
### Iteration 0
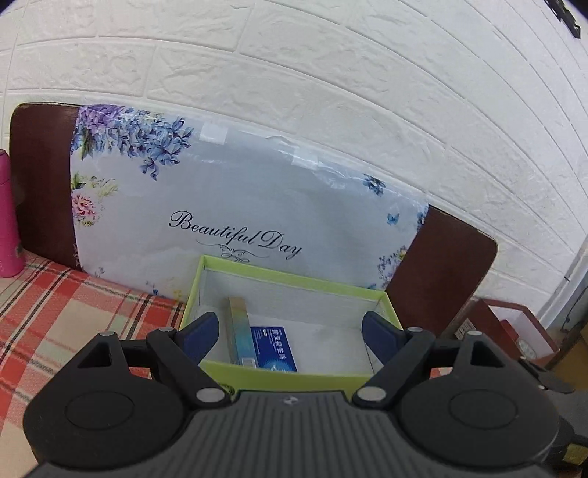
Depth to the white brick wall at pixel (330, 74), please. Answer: Estimated at 26.5 centimeters.
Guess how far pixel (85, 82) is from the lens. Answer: Depth: 22.6 centimeters.
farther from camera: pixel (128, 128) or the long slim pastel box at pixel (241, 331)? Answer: The long slim pastel box at pixel (241, 331), I'd say.

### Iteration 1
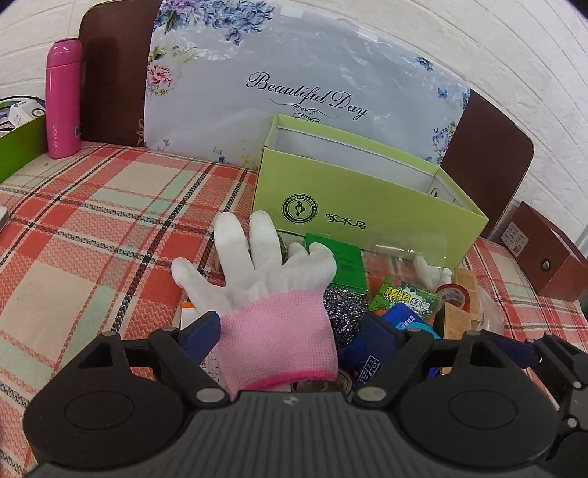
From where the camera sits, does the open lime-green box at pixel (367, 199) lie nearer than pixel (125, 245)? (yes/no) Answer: No.

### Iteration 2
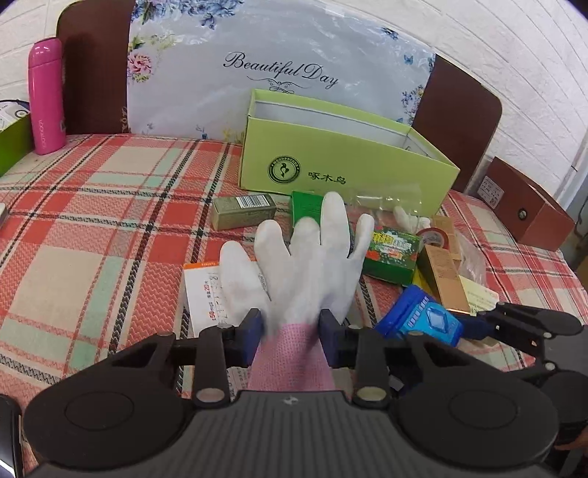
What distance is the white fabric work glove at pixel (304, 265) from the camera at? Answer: Roughly 16.4 centimeters from the viewpoint.
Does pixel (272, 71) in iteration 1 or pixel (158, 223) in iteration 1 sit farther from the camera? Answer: Pixel (272, 71) in iteration 1 is further.
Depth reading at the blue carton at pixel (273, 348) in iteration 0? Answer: About 34.0 centimeters.
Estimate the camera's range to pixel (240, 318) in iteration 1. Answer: Roughly 14.7 centimeters from the viewpoint.
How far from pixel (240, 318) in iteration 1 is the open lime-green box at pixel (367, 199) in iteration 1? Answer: I get 17.5 centimeters.
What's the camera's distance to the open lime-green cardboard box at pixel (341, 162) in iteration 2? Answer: That's 28.7 centimeters.
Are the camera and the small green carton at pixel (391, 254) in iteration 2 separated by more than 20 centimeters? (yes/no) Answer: Yes.
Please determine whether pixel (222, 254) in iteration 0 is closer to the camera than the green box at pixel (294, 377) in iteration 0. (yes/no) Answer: No.
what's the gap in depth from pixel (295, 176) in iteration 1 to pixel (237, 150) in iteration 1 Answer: 14.5 centimeters more distance.
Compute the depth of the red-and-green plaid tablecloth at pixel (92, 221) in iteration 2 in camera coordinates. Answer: I'd say 21.9 centimeters.
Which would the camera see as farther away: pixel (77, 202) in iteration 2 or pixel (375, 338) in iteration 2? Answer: The farther one is pixel (77, 202) in iteration 2.
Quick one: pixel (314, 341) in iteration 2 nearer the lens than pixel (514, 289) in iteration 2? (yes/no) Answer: Yes.
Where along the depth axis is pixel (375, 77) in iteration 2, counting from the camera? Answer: 35.4 centimeters.
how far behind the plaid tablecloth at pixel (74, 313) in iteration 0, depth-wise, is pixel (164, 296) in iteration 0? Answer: About 10.2 centimeters further away.
